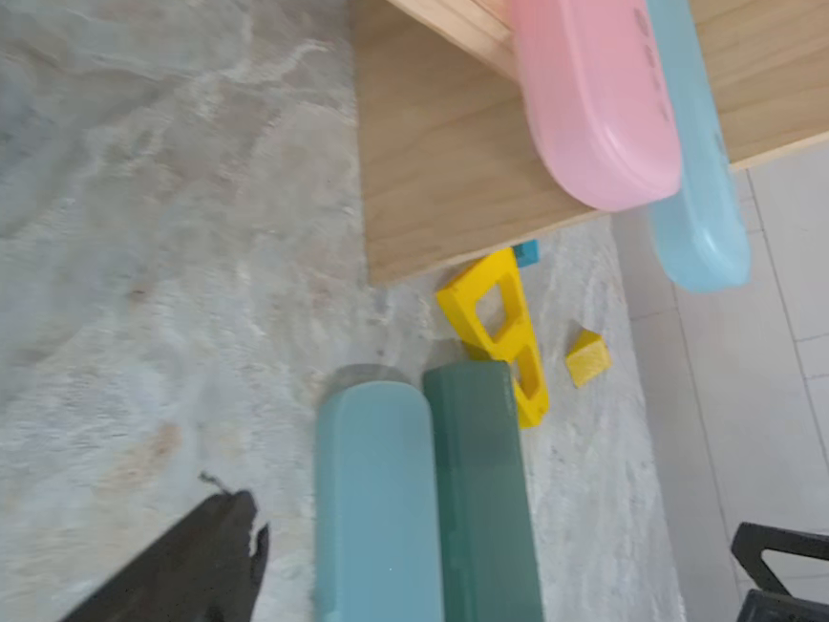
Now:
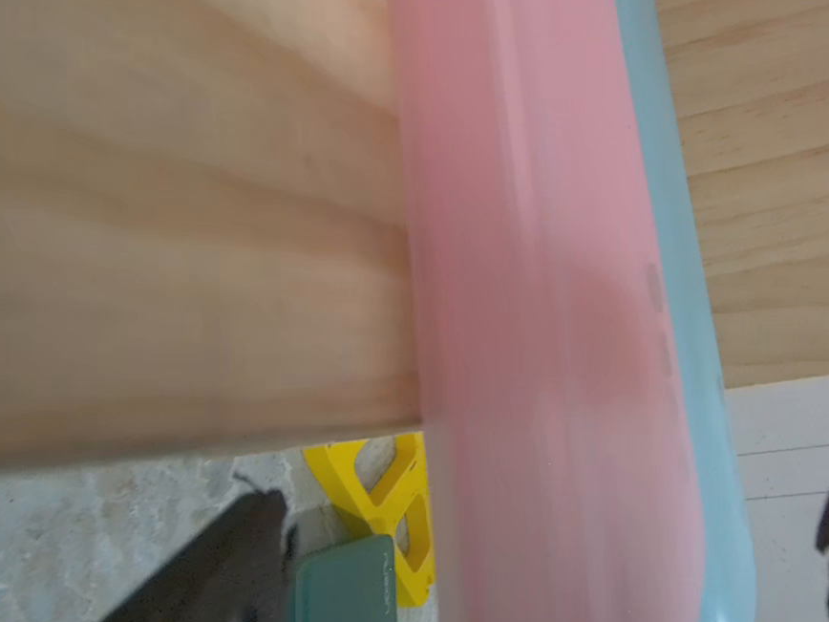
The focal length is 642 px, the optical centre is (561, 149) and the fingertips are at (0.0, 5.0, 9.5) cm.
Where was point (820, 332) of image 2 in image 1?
[796, 111]
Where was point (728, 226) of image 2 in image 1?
[727, 52]
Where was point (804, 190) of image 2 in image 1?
[781, 15]
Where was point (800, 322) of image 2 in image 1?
[781, 107]
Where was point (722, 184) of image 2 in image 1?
[722, 24]
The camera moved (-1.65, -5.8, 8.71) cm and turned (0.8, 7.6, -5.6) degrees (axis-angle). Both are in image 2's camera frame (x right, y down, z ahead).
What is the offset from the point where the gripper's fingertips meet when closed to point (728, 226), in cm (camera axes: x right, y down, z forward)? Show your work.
In image 1: (727, 52)
Lens distortion: small, but non-square pixels can throw off triangulation
Depth ≈ 23.2 cm
Right of the camera ≈ 6.0 cm
Down from the camera ≈ 2.6 cm
From the fingertips = (right, down, depth) − fingertips = (6.0, 2.6, 23.2) − (0.0, 5.0, 9.5) = (6.0, -2.4, 13.7) cm
Between the fingers? no
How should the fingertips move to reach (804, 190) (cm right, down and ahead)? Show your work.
In image 1: (781, 15)
Lens distortion: small, but non-square pixels can throw off triangulation
Depth ≈ 22.4 cm
Right of the camera = (x − centre x) × depth ÷ focal length = (804 − 561) × 22.4 ÷ 642 = 8.5 cm
Down from the camera = (y − centre y) × depth ÷ focal length = (190 − 149) × 22.4 ÷ 642 = 1.4 cm
From the fingertips = (right, down, depth) − fingertips = (8.5, 1.4, 22.4) − (0.0, 5.0, 9.5) = (8.5, -3.6, 12.9) cm
Between the fingers? no
